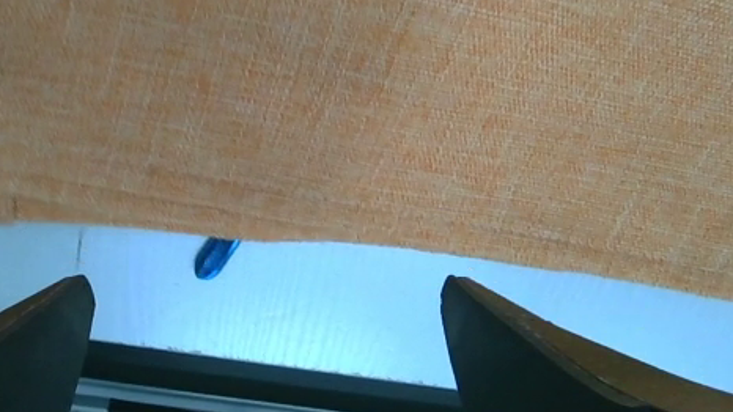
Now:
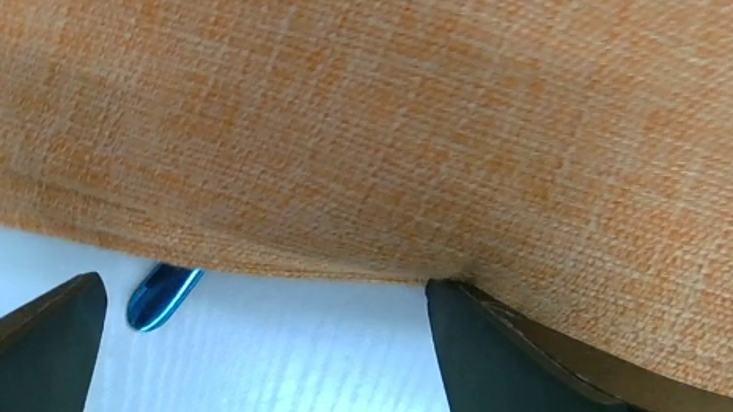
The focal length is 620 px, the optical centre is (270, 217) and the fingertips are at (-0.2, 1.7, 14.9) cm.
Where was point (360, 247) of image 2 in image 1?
[339, 211]
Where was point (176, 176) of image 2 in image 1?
[229, 182]
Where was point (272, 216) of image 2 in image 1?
[288, 198]
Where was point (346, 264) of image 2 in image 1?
[330, 224]
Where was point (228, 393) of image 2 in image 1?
[263, 313]
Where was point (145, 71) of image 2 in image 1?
[204, 123]
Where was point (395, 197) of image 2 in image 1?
[357, 179]
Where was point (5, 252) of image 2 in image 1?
[106, 243]
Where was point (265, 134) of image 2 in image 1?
[279, 152]
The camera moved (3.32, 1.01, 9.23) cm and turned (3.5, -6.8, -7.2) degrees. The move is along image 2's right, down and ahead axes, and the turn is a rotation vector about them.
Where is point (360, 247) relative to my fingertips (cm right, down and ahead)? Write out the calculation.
In image 1: (339, 211)
Lens distortion: small
Corrected for the turn = (339, 211) rotated by (-3.5, 6.8, 7.2) degrees = (413, 263)
Disparity in x = 413 - 360 = 53 px
Pixels from centre = 413 - 270 = 143 px
Depth = (focal length × move right - pixels from centre × move ahead) / disparity = (620 × 3.32 - 143 × 9.23) / 53 = (2058.4 - 1319.89) / 53 = 738.51 / 53 = 13.9 cm
Right of the camera = (x - centre x) × depth / focal length = (360 - 270) × 13.9 / 620 = 2.0 cm
Down from the camera = (y - centre y) × depth / focal length = (247 - 217) × 13.9 / 620 = 0.7 cm
Offset = (right, down, depth) - fingertips = (2.0, 0.7, 13.9) - (-0.2, 1.7, 14.9) = (2.2, -1.0, -1.0) cm
Between the fingers? maybe
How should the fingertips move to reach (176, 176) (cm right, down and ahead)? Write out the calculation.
In image 1: (229, 182)
Lens distortion: small
Corrected for the turn = (229, 182) rotated by (-3.5, 6.8, 7.2) degrees = (305, 220)
Disparity in x = 305 - 176 = 129 px
Pixels from centre = 305 - 270 = 35 px
Depth = (focal length × move right - pixels from centre × move ahead) / disparity = (620 × 3.32 - 35 × 9.23) / 129 = (2058.4 - 323.05) / 129 = 1735.35 / 129 = 13.5 cm
Right of the camera = (x - centre x) × depth / focal length = (176 - 270) × 13.5 / 620 = -2.0 cm
Down from the camera = (y - centre y) × depth / focal length = (176 - 217) × 13.5 / 620 = -0.9 cm
Offset = (right, down, depth) - fingertips = (-2.0, -0.9, 13.5) - (-0.2, 1.7, 14.9) = (-1.8, -2.6, -1.4) cm
Between the fingers? no
